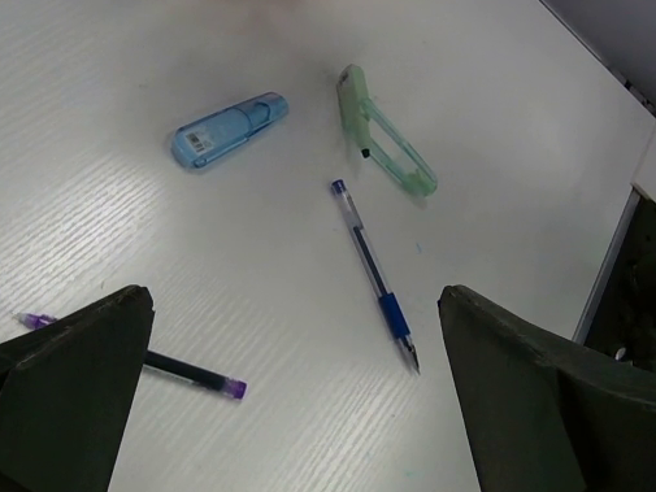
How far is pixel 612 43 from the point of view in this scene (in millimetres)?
599

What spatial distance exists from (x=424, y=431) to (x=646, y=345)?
22.8 centimetres

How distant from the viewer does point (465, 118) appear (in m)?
0.436

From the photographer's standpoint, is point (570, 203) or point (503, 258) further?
point (570, 203)

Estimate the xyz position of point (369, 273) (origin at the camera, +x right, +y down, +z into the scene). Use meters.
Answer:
(0.027, 0.018, 0.338)

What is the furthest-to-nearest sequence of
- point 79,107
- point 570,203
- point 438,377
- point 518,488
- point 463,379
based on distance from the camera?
point 570,203 > point 438,377 > point 79,107 > point 463,379 > point 518,488

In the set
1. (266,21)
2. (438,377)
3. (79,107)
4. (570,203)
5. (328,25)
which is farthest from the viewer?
(570,203)

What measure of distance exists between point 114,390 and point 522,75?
486 mm

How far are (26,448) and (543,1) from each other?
640 mm

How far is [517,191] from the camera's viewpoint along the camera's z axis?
0.431 m

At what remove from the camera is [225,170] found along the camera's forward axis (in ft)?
1.051

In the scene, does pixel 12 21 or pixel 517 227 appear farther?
pixel 517 227

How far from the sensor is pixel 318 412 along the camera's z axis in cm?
29.3

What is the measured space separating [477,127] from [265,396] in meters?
0.292

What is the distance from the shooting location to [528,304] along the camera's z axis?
0.392m

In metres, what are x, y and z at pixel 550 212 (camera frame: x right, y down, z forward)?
(0.191, -0.029, 0.440)

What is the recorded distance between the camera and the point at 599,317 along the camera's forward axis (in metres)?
0.412

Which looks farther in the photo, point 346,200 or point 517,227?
point 517,227

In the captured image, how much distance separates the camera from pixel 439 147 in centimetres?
41.0

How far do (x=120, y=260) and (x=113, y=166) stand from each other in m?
0.057

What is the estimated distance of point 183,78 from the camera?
33.0 centimetres

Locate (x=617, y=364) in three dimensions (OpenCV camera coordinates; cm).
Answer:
(5.0, 2.0, 8.8)

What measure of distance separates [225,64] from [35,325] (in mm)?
208
